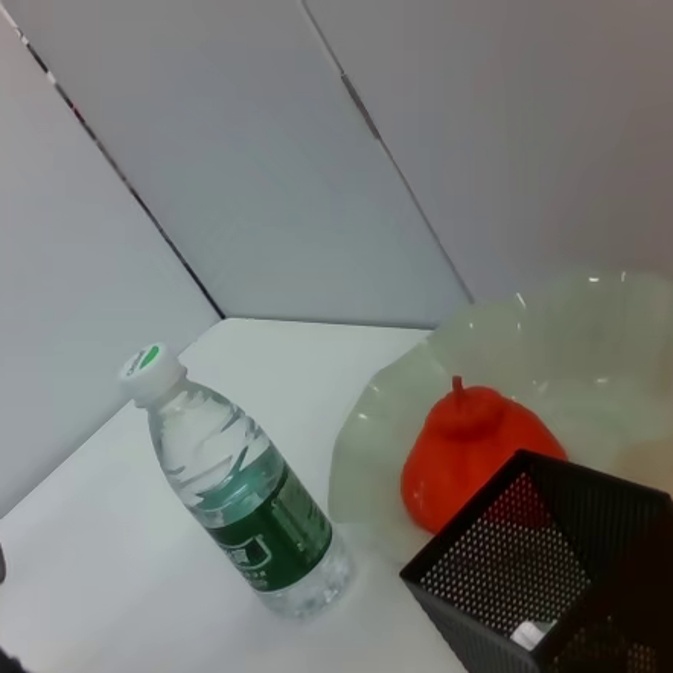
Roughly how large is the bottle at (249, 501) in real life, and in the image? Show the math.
Actual span ≈ 18.0 cm
Edges: (138, 354), (327, 605)
Span in the image = √((327 − 138)² + (605 − 354)²) = 314 px
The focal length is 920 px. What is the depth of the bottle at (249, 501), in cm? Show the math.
Depth = focal length × actual span / span in the image = 920 × 18.0 / 314 = 52.7 cm
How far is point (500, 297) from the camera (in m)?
0.634
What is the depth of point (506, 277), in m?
0.613
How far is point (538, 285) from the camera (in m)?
0.567
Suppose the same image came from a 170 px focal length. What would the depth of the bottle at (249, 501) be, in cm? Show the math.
Depth = focal length × actual span / span in the image = 170 × 18.0 / 314 = 9.7 cm
